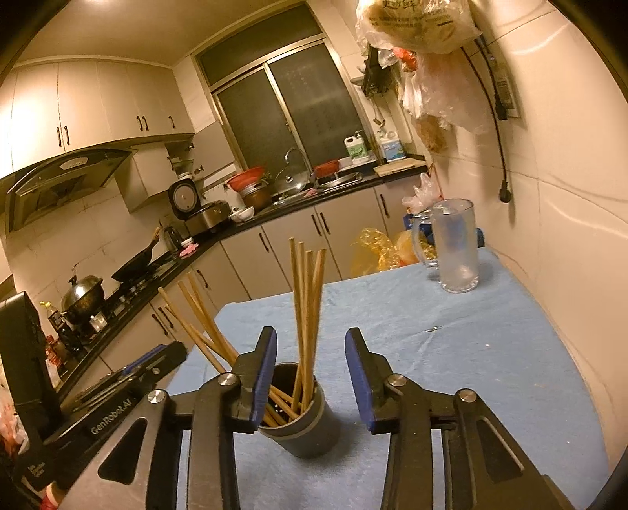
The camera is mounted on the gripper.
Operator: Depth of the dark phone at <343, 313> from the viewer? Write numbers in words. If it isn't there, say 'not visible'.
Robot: not visible
